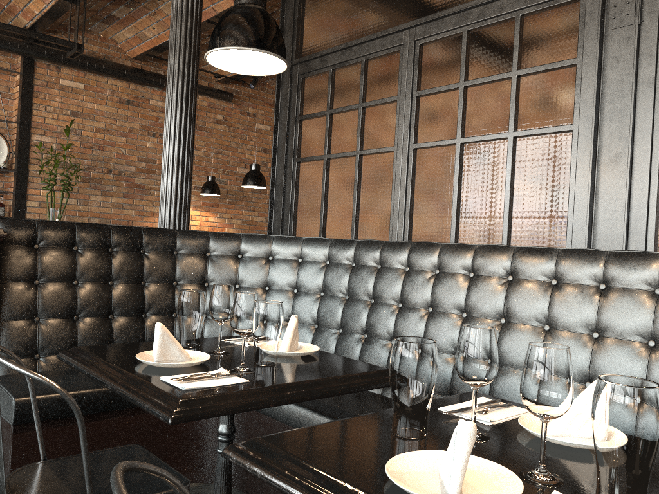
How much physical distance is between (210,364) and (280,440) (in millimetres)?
734

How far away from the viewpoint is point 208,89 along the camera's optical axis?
802cm

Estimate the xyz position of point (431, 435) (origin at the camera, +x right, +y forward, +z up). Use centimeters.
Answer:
(22, 125, -41)

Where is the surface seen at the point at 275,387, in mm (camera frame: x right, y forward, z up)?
(-151, 1604, -395)

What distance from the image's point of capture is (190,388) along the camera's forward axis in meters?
1.51

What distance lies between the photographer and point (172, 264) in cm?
316

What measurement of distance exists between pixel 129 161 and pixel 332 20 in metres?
4.56

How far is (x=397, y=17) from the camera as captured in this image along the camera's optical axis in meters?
3.43

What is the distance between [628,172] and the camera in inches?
93.1

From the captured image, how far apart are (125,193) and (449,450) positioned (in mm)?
7263

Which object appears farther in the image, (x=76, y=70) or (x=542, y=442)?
(x=76, y=70)

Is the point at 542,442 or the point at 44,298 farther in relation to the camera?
the point at 44,298

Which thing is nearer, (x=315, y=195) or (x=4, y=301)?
(x=4, y=301)

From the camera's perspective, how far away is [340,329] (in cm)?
292

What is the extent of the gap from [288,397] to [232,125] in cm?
746

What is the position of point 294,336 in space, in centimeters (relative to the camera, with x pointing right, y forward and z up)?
(-13, 215, -34)

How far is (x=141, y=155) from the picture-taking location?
25.1 ft

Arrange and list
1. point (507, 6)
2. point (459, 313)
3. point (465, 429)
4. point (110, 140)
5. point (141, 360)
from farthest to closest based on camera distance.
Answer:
1. point (110, 140)
2. point (507, 6)
3. point (459, 313)
4. point (141, 360)
5. point (465, 429)

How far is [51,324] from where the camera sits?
8.93ft

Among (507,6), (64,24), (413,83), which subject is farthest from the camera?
(64,24)

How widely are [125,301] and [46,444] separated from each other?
2.79ft

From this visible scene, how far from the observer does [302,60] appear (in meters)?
4.03

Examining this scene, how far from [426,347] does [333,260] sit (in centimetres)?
187
